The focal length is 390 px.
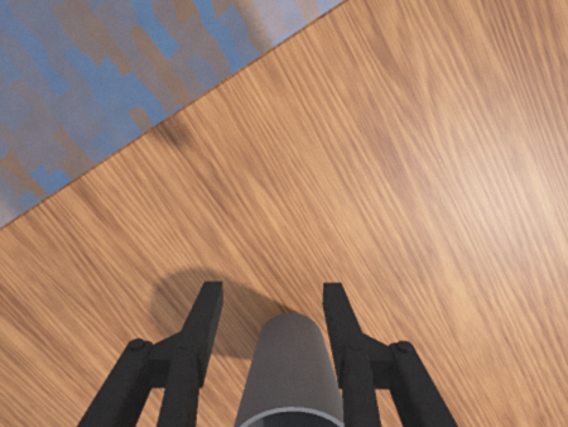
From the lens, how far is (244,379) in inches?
13.47

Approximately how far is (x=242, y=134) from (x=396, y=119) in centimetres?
10.6

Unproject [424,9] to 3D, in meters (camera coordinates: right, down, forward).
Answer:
(0.087, -0.127, 0.242)

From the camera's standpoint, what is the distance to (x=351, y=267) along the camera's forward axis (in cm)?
30.3

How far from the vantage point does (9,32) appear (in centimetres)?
87.9

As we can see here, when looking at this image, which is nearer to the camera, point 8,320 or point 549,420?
point 8,320

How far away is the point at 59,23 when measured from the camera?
872mm

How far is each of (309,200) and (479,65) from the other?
0.142 meters

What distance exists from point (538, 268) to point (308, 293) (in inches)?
7.11

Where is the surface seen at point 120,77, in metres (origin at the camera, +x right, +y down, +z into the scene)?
(-0.383, -0.318, 0.911)

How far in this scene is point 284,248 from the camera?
298mm

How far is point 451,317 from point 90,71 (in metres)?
0.931

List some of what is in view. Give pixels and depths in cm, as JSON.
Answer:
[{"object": "cup", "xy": [287, 385], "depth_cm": 23.2}]

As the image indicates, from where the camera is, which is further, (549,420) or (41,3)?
(41,3)

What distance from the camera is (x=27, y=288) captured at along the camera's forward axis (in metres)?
0.311

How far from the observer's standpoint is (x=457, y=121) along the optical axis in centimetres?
26.5

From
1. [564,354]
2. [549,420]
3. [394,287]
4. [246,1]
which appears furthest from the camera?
[246,1]

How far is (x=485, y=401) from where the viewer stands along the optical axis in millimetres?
350
